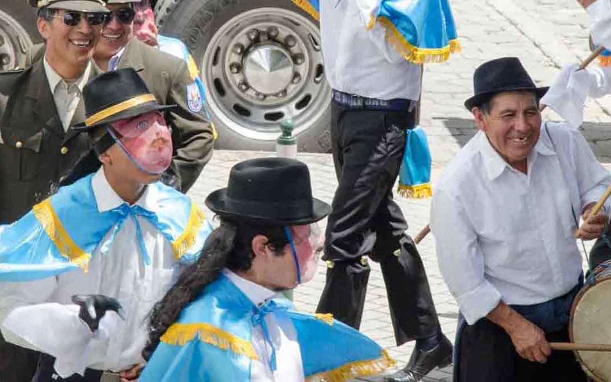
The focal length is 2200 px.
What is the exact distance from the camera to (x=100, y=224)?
25.3 ft

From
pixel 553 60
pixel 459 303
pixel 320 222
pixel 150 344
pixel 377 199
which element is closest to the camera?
pixel 150 344

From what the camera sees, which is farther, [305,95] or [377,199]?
[305,95]

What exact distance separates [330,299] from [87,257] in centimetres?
339

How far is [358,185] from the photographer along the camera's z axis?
1066cm

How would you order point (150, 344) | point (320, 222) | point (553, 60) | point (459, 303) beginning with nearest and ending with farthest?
point (150, 344) → point (459, 303) → point (320, 222) → point (553, 60)

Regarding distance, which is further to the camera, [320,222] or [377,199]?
[320,222]

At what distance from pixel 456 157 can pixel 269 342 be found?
2341 millimetres

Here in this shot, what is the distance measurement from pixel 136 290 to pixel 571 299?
190cm

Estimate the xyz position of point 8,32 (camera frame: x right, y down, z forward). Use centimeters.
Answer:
(-203, -108, 1504)

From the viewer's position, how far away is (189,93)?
9.68 m

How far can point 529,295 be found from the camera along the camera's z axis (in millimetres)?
8575

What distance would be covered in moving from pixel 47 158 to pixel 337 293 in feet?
7.41

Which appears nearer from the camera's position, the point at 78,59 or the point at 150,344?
the point at 150,344

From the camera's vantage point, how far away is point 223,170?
51.0ft

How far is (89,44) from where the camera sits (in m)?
9.04

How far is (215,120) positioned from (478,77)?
23.7 ft

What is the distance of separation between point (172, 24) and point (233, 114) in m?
0.81

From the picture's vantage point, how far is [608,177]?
28.9ft

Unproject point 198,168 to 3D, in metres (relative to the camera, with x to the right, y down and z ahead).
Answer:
(-0.47, -0.10, 9.64)

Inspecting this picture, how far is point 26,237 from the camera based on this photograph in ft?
25.4

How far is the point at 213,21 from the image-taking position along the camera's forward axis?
15588 millimetres

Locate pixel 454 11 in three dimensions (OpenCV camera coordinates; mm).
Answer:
(1496, -1805, 22104)
